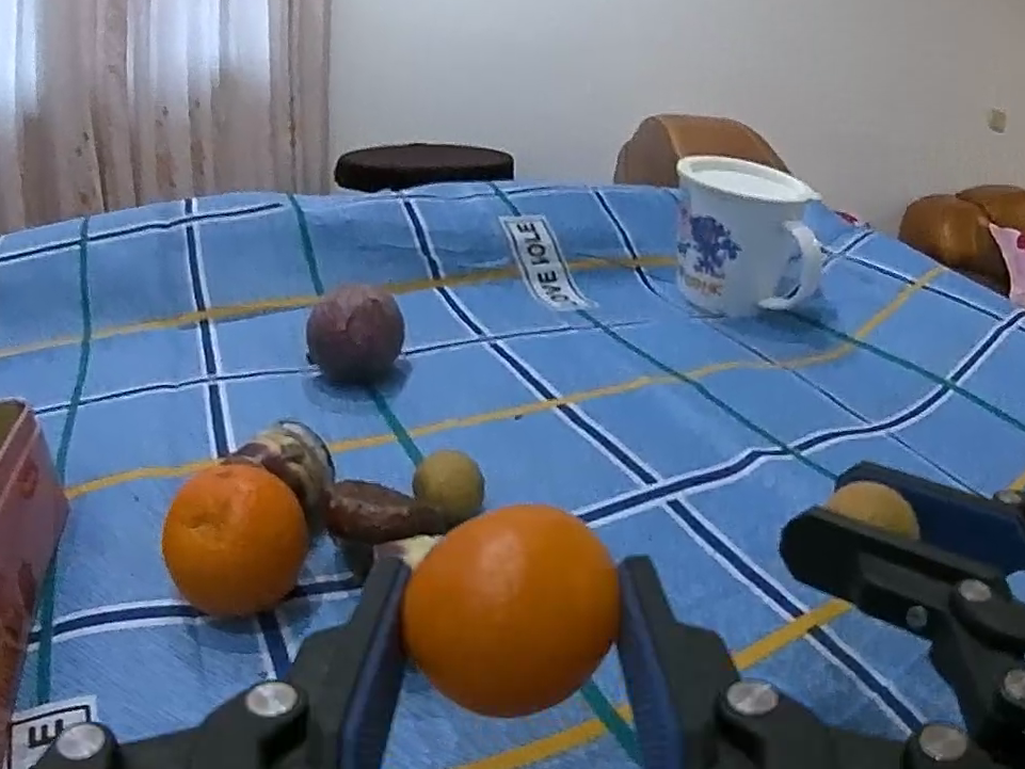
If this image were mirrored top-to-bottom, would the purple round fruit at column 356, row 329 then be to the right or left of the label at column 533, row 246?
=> left
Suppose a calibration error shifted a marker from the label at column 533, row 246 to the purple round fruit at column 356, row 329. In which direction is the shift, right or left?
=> left
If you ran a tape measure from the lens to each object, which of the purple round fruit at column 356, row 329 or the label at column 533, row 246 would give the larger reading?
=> the label
